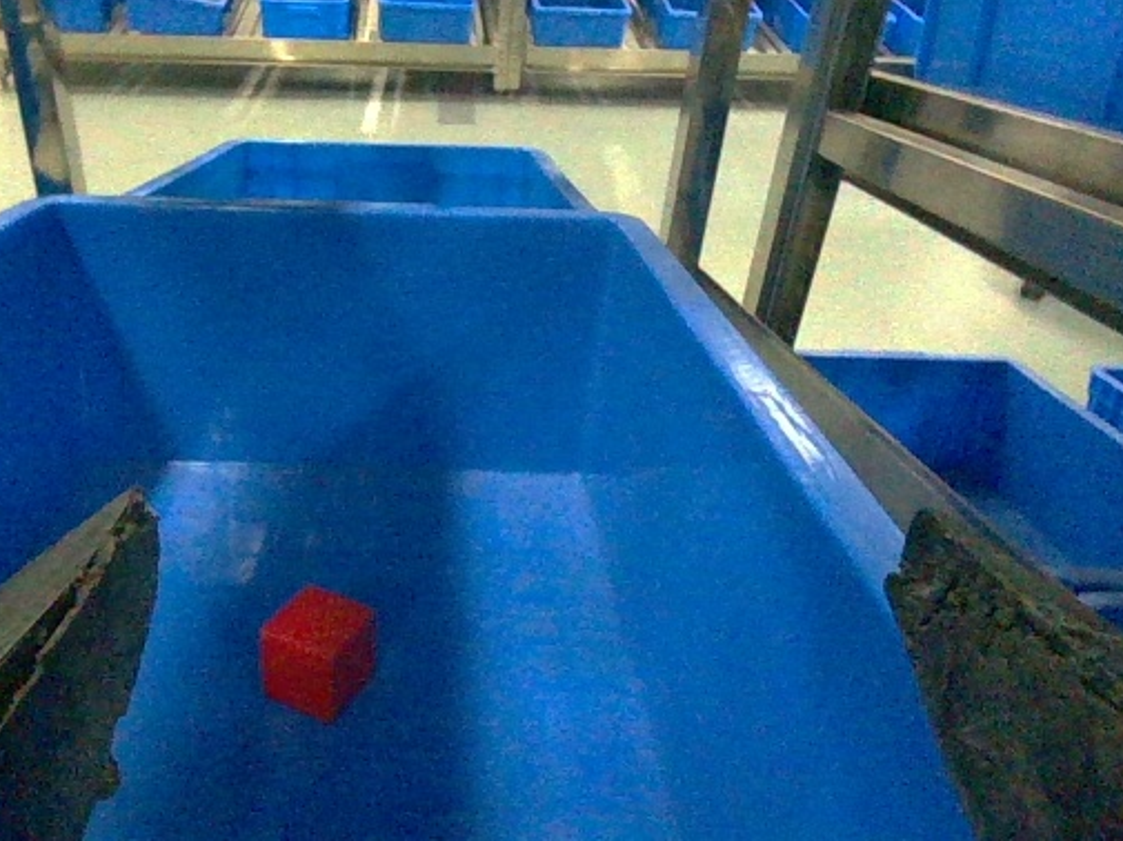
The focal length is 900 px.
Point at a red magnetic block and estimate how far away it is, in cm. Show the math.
Location: (321, 648)
Edge pixels: (293, 710), (339, 594)
Size in the image = √((339 − 293)² + (710 − 594)²) = 125 px
Actual size ≈ 5.0 cm
Distance from the camera = focal length × actual size ÷ size in the image = 900 × 5.0 ÷ 125 = 36.0 cm
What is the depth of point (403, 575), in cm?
47.6
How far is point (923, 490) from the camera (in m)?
0.504
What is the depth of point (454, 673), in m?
0.409
